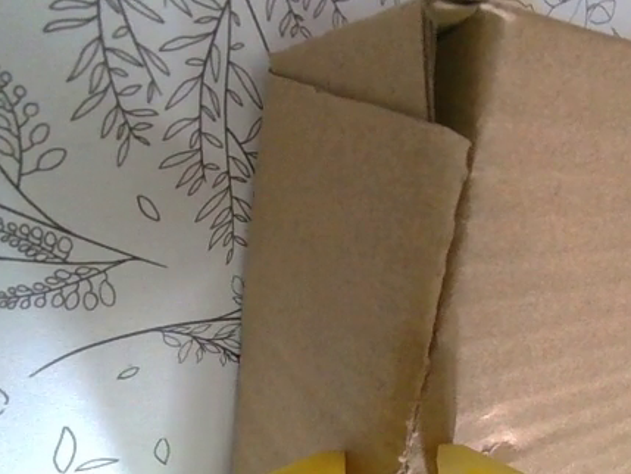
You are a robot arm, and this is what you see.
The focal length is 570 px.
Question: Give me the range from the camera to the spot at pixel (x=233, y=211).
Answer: ~0.116 m

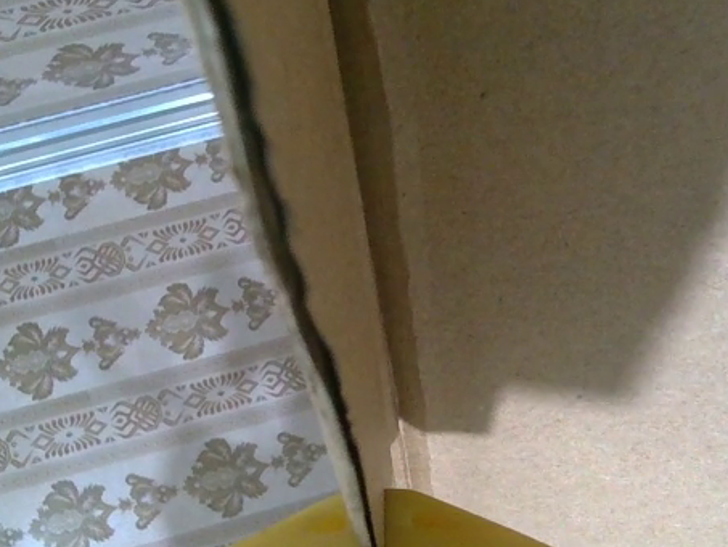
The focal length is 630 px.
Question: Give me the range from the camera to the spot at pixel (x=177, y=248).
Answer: ~0.567 m

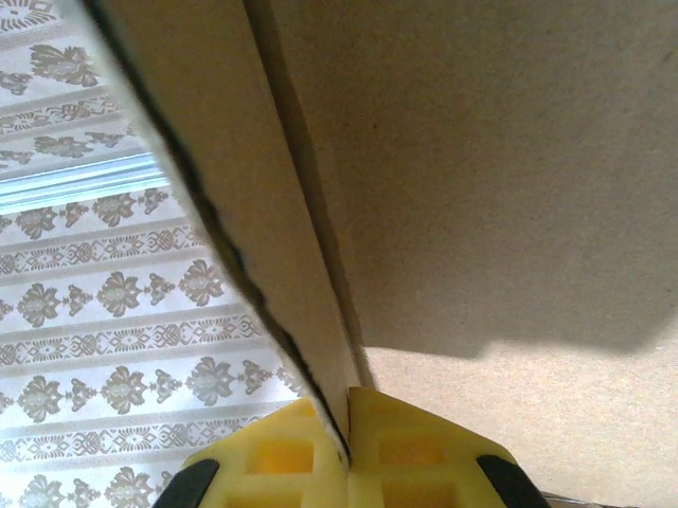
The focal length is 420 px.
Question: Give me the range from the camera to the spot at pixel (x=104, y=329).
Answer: ~0.618 m

